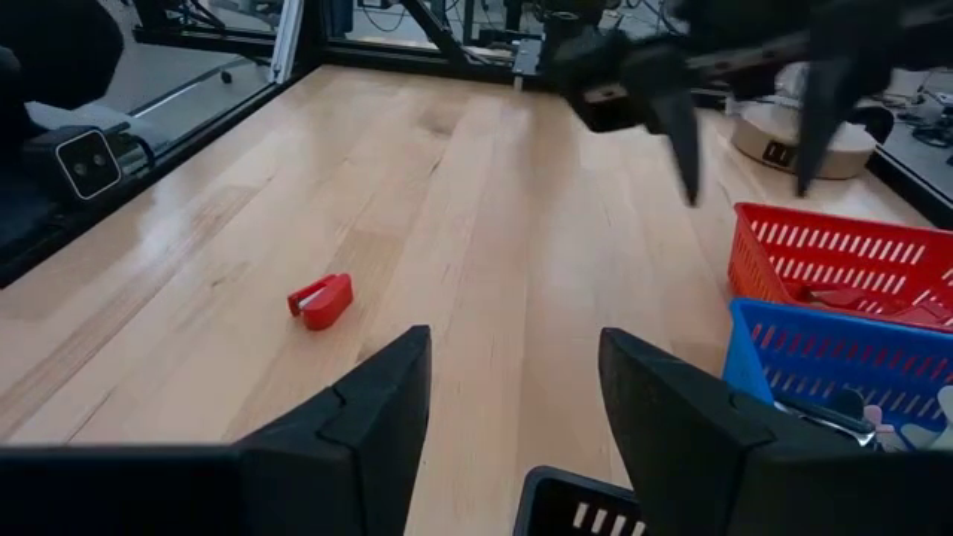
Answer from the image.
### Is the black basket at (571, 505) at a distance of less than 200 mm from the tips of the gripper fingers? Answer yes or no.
Yes.

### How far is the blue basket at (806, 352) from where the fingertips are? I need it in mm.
226

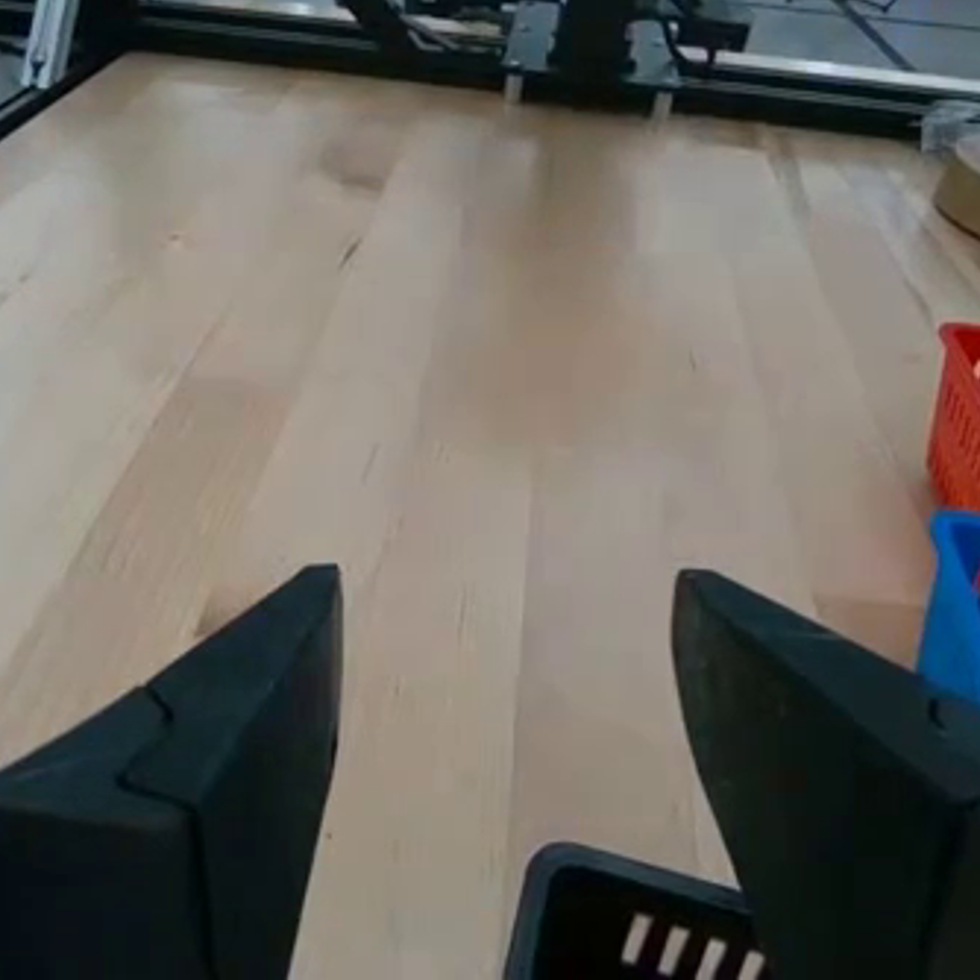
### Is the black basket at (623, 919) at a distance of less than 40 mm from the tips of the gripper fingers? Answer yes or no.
No.

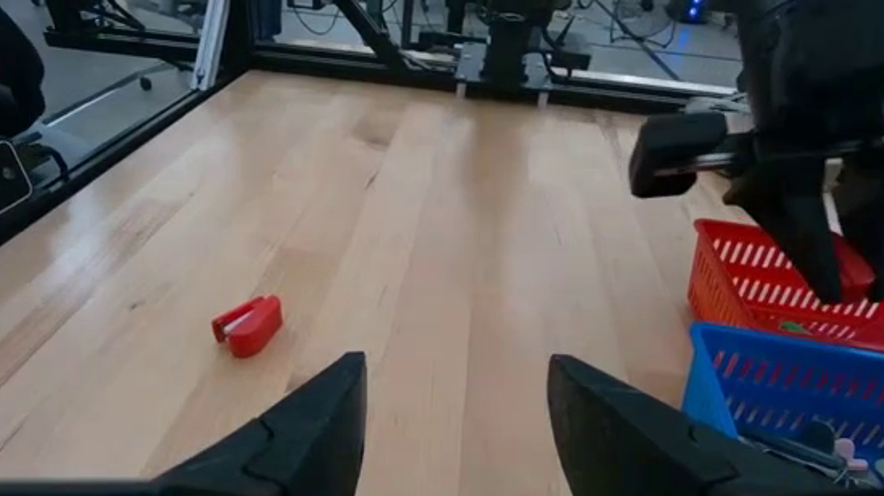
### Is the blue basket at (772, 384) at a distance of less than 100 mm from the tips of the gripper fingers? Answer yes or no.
No.

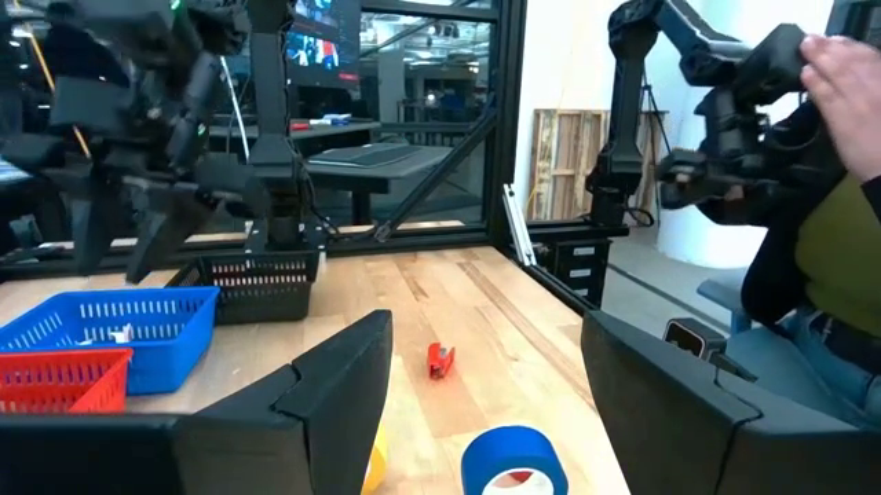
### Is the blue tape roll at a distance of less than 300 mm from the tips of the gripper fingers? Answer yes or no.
Yes.

